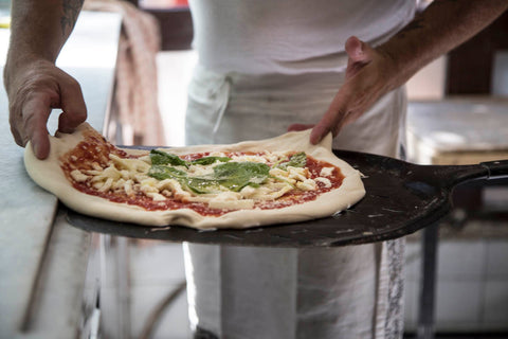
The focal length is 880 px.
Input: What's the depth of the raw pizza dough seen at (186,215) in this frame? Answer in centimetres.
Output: 78.6 cm
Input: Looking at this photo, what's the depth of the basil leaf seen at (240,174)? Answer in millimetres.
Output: 913 mm
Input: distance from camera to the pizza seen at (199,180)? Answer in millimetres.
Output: 901 mm
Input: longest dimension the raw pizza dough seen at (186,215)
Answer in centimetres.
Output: 30.6 cm
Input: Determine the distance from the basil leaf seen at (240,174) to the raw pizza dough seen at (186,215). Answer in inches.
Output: 5.5 in
